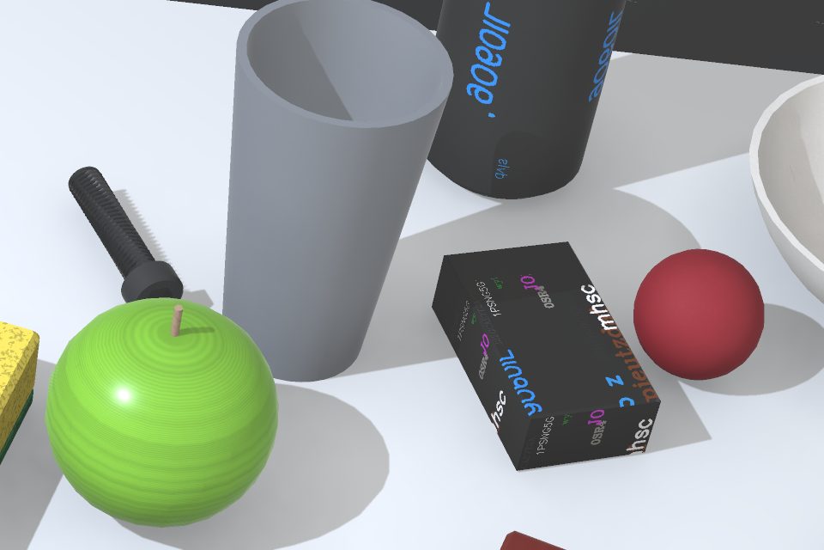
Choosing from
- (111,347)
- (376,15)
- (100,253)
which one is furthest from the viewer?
(100,253)

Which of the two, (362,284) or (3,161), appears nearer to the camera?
(362,284)

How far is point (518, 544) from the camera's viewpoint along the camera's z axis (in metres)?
0.819

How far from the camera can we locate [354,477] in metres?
0.852

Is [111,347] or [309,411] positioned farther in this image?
[309,411]

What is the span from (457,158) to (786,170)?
11.7 centimetres

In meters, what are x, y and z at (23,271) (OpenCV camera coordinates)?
(-0.126, -0.001, 0.896)

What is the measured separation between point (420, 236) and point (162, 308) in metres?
0.162

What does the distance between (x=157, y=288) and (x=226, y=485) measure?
0.105 metres

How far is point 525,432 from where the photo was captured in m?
0.855

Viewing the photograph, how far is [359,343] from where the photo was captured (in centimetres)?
88.3

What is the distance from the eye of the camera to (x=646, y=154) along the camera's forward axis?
3.285 feet

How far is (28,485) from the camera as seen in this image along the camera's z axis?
32.49 inches

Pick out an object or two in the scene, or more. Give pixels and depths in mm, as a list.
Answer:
- cup (324,172): 813 mm
- ball (699,314): 884 mm

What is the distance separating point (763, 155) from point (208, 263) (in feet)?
0.643

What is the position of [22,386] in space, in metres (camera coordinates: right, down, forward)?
(-0.117, 0.033, 0.828)

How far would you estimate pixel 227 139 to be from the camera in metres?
0.966

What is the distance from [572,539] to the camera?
84.8cm
